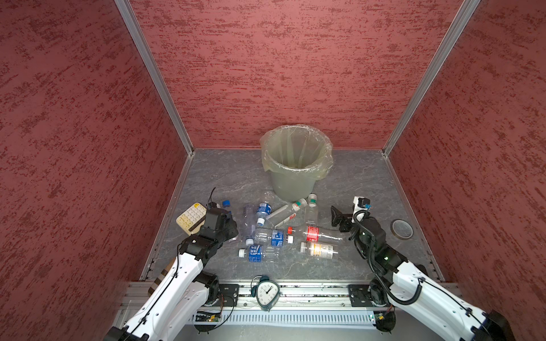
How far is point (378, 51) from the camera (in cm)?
83.4
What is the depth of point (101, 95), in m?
0.648
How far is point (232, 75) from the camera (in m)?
0.911
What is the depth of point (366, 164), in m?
1.170
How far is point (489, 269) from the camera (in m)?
0.658
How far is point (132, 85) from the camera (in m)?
0.794
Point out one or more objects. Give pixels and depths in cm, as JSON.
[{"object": "green cap slim bottle", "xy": [285, 212], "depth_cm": 96.7}, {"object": "aluminium front rail", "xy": [296, 305], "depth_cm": 74.8}, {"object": "green heart alarm clock", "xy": [266, 291], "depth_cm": 73.2}, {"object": "clear green bin liner", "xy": [307, 149], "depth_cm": 97.9}, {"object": "tape roll", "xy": [401, 227], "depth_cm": 93.6}]
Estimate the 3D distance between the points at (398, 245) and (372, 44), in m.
0.836
